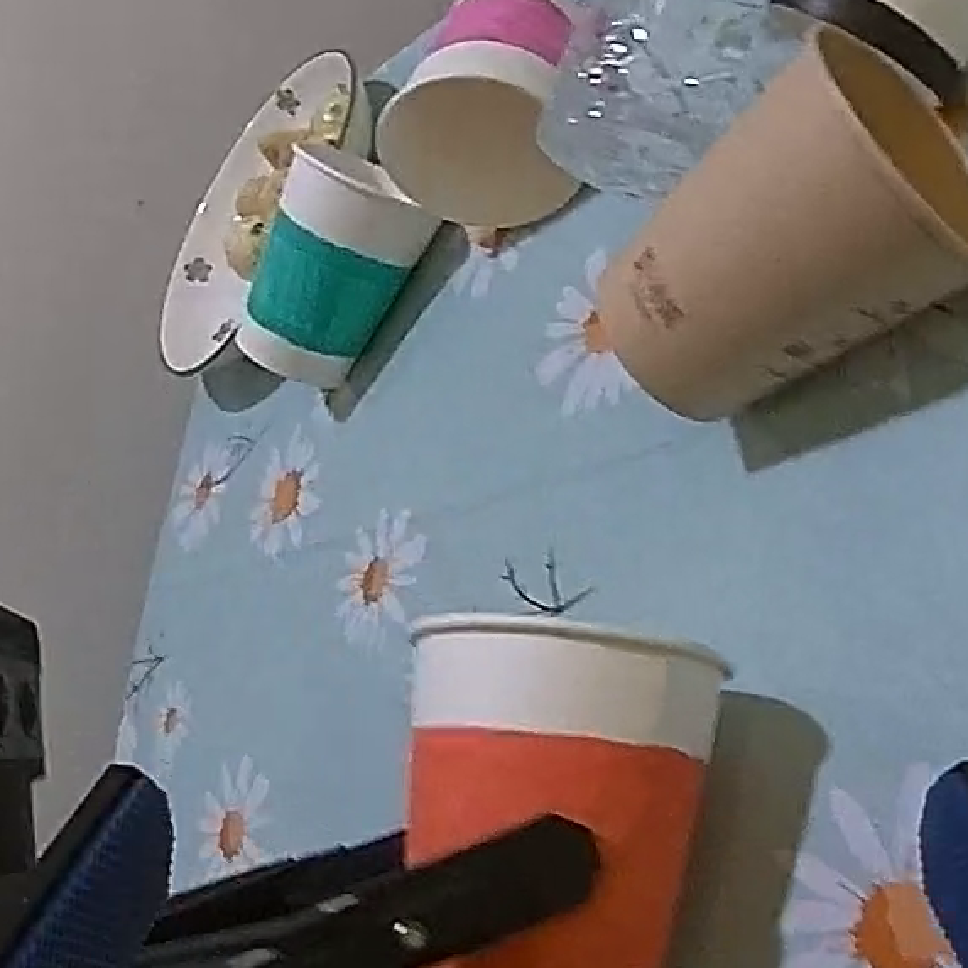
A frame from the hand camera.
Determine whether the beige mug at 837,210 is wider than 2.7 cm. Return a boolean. true
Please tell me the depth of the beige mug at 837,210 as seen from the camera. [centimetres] 20.1 cm
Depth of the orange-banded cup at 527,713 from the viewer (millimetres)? 198 mm
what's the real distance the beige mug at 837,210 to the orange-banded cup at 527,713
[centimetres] 11.9 cm
